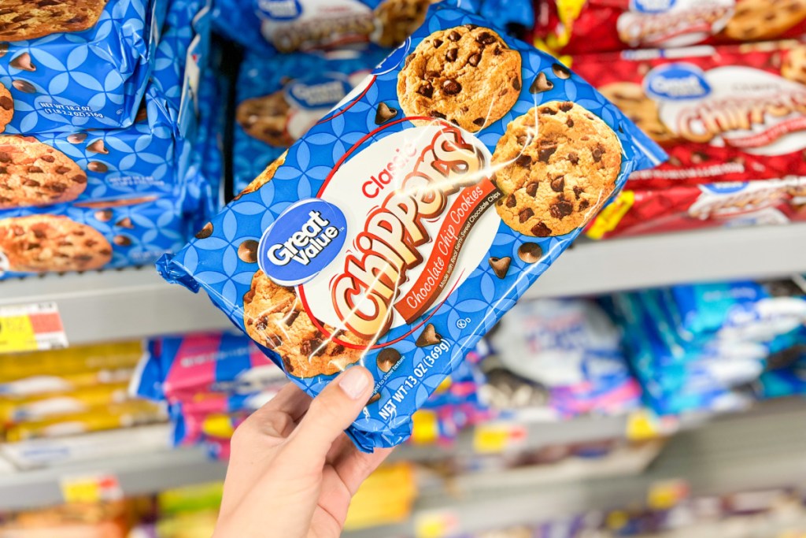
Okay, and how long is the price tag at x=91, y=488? Roughly 2.6 inches
